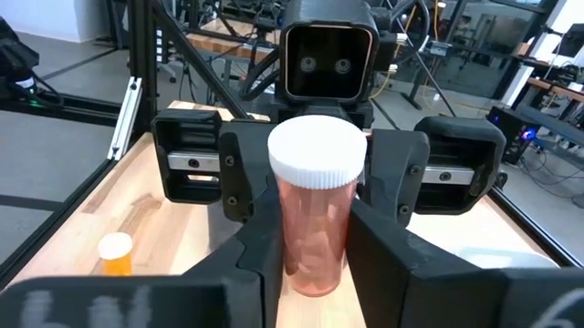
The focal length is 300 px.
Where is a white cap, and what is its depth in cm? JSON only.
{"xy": [317, 144], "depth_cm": 8.0}
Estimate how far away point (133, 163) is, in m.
0.48
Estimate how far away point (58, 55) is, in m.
3.22
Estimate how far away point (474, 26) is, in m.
4.34
